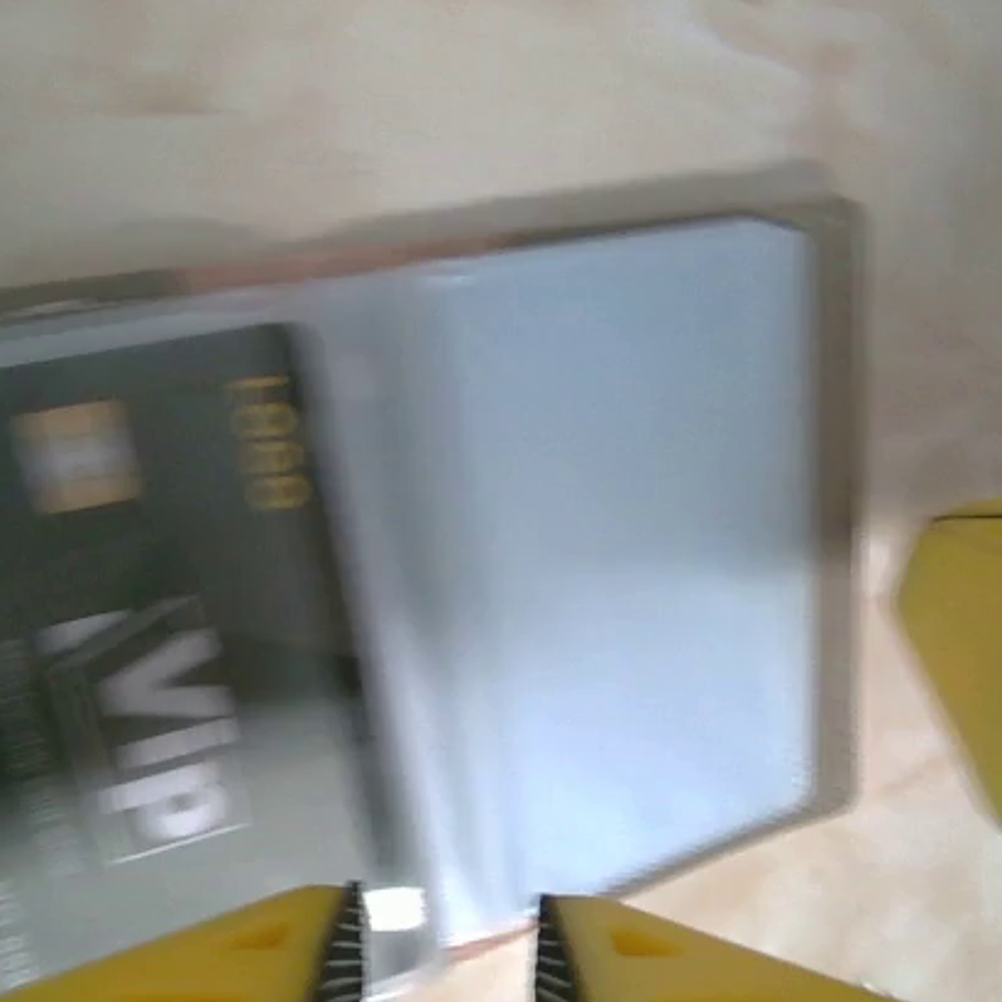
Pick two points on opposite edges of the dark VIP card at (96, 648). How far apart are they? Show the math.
Physical span: about 5.9 cm
Edge pixels: (38, 362), (139, 853)
Span in pixels = sqrt((139 - 38)^2 + (853 - 362)^2) = 501 px
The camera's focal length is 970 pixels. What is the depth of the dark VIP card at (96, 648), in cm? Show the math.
Distance from the camera = focal length * physical span / span in pixels = 970 * 5.9 / 501 = 11.4 cm
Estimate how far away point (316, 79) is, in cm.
11.7
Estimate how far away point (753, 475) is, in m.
0.16
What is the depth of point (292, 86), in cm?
11.6
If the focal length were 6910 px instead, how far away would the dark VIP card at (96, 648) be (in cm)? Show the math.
Distance from the camera = focal length * physical span / span in pixels = 6910 * 5.9 / 501 = 81.4 cm
